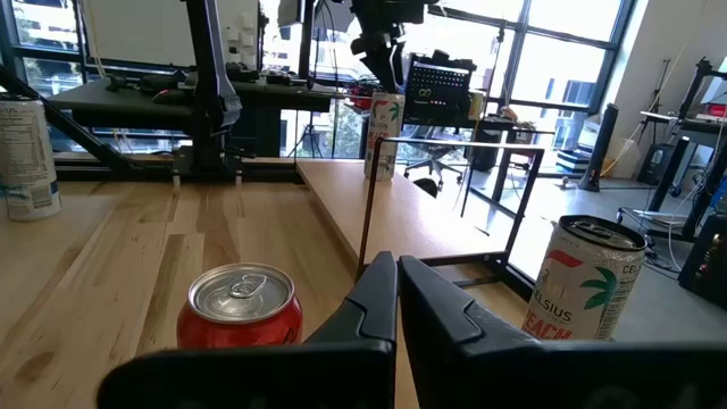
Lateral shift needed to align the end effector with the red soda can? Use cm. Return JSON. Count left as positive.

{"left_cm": 8}

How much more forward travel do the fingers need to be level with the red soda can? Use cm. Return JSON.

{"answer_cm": 6}

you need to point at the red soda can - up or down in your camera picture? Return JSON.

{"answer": "down"}

